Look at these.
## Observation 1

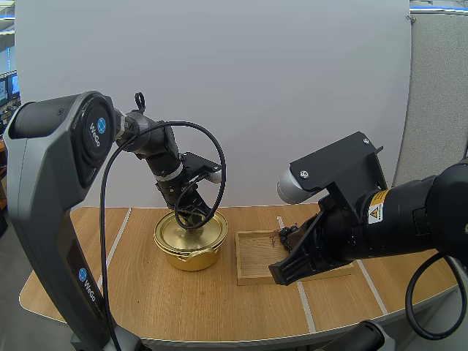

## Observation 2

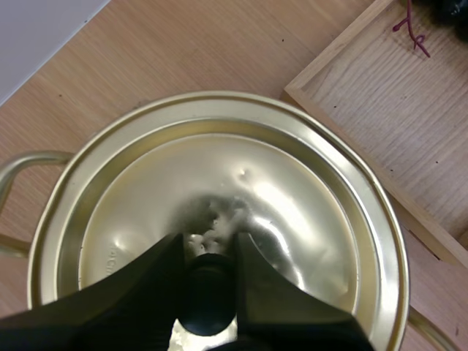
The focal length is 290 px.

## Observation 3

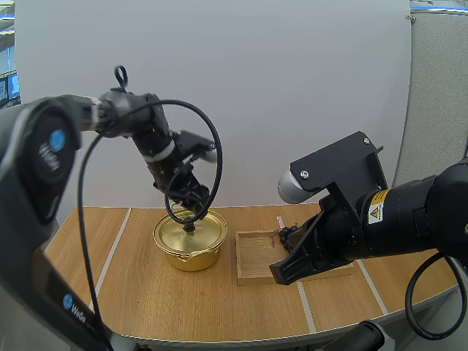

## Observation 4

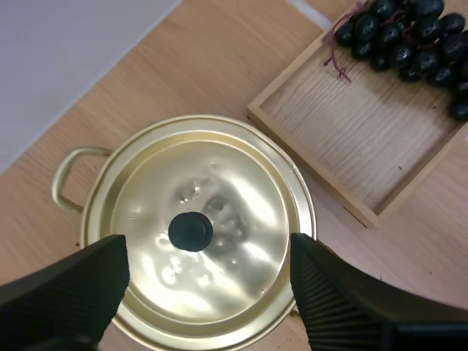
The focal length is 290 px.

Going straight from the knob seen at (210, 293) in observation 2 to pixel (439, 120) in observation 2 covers 7.5 inches.
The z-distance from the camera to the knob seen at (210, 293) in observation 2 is 4.5 inches.
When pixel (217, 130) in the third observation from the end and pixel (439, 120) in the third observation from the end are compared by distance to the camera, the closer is pixel (217, 130) in the third observation from the end.
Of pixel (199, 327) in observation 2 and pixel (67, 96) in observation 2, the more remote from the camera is pixel (67, 96) in observation 2.
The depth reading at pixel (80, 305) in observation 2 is 2.7 inches.
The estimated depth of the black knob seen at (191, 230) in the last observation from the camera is 7.0 inches.
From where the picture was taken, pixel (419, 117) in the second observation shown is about 7.7 inches away.
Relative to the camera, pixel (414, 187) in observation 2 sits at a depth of 7.6 inches.
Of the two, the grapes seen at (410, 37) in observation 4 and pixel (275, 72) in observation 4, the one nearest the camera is the grapes seen at (410, 37) in observation 4.
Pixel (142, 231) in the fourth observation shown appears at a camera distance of 8.2 inches.
